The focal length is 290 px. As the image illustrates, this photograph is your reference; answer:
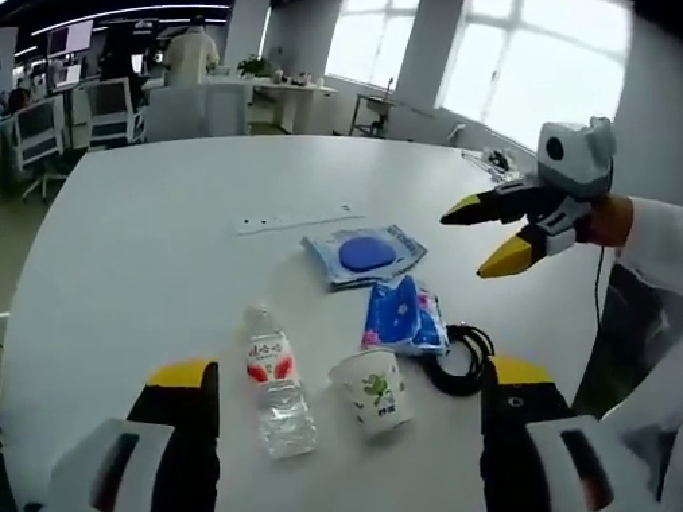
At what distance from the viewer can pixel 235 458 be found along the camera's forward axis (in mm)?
208

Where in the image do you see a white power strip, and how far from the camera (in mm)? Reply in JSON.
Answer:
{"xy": [299, 217], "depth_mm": 569}

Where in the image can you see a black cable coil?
(460,359)

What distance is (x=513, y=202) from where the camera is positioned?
0.255 meters

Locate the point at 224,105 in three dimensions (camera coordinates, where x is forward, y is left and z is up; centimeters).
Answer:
(100.5, 50.2, 62.4)

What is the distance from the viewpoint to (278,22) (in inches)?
186.48

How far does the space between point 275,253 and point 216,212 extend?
6.77 inches

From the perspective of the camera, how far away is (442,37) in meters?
2.169

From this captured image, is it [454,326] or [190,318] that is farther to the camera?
[454,326]

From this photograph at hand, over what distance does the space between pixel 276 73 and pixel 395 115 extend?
4.950 ft

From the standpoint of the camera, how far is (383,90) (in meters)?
3.051

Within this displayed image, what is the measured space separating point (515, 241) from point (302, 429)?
0.246 meters

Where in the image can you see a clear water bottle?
[272,376]

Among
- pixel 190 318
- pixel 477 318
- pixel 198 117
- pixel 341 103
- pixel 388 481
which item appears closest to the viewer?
pixel 388 481

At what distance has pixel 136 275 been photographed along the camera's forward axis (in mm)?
348

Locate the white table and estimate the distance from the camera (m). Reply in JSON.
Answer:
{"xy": [140, 243], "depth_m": 0.401}

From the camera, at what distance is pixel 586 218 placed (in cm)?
19.2

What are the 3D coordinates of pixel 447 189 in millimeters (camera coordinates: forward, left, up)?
(915, -367, 228)

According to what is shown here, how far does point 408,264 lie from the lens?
0.500 metres

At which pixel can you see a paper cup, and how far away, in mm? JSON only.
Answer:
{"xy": [375, 392], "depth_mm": 246}

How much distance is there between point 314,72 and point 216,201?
4.679 m

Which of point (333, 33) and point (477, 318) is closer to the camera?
point (477, 318)

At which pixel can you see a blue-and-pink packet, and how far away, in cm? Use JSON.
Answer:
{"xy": [403, 314], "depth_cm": 39.0}
